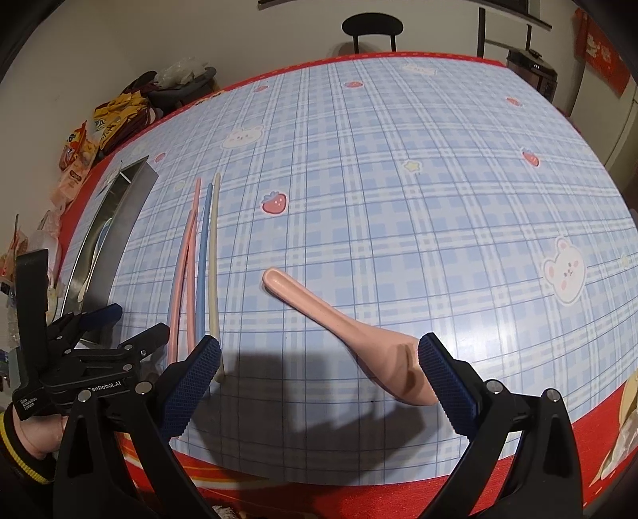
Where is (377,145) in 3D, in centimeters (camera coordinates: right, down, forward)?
(6.2, -12.4, 22.7)

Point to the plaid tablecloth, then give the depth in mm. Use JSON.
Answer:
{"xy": [398, 199], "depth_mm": 194}

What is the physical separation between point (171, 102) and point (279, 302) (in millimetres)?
1075

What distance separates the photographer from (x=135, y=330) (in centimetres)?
20.1

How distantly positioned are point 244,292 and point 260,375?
6.6cm

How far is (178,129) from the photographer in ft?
1.25

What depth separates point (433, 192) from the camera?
7.45 inches

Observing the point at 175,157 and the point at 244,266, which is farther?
the point at 175,157

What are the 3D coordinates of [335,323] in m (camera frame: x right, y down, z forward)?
(0.012, 0.038, 0.157)

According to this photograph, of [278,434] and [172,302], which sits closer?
[278,434]

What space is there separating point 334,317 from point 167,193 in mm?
283

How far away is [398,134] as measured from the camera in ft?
0.75

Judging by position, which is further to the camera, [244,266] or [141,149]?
[141,149]

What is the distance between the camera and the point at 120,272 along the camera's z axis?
245 mm

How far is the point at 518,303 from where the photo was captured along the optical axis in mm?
134

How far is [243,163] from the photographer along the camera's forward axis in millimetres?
262

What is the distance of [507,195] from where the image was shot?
0.17 metres

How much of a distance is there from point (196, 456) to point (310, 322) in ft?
0.50
